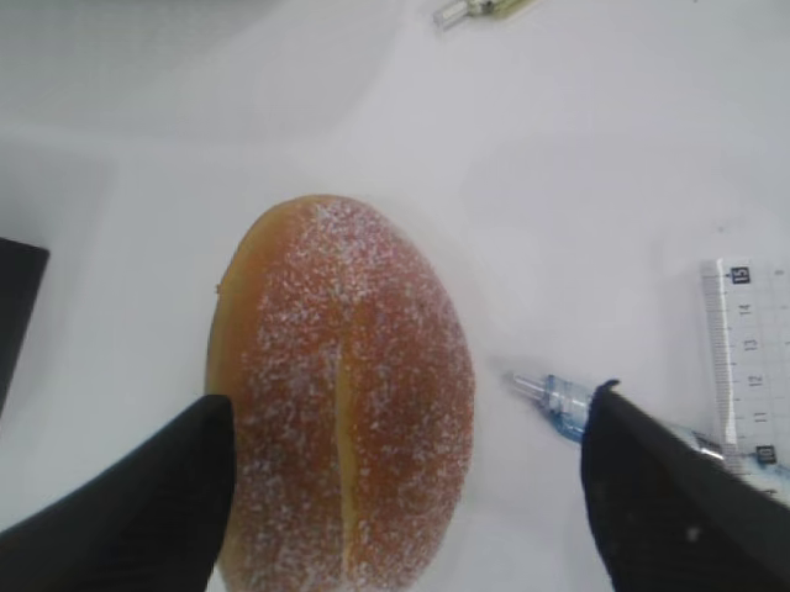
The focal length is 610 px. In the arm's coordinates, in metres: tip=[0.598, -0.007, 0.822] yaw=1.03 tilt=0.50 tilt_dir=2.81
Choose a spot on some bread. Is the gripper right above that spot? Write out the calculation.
Bread: pixel (347, 396)
Where the gripper would land: (412, 427)
Error right in the image ≈ -0.014 m
Error up in the image ≈ 0.007 m
Image right, in the arm's axes = (cos(yaw), sin(yaw)) = (cos(1.03), sin(1.03)) = (0.515, 0.857)
Image up, in the arm's axes = (-sin(yaw), cos(yaw)) = (-0.857, 0.515)
Move = error right * image right + error up * image up = -0.014 * (0.515, 0.857) + 0.007 * (-0.857, 0.515) = (-0.013, -0.008) m
New position = tip + move = (0.598, -0.007) + (-0.013, -0.008) = (0.585, -0.015) m
Distance to move = sqrt((-0.013)^2 + (-0.008)^2) = 0.015 m
Lined up (within 0.02 m)? 0.015 < 0.02, so yes
